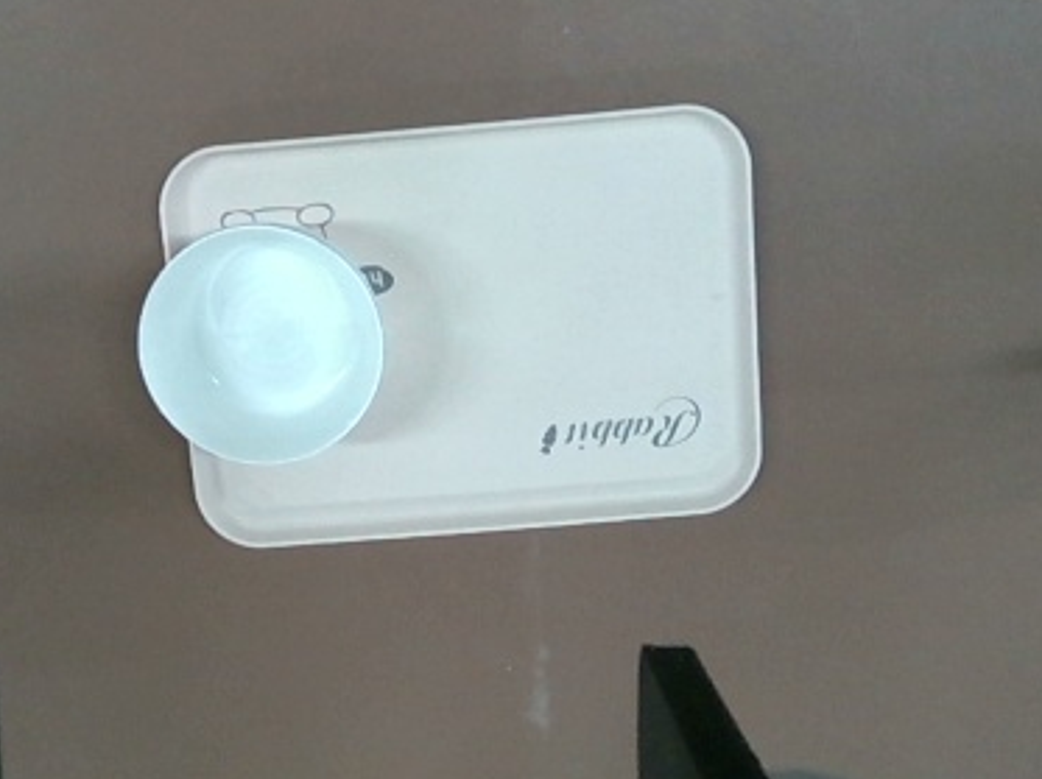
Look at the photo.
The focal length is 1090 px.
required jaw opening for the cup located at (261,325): 11.8 cm
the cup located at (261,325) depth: 56.4 cm
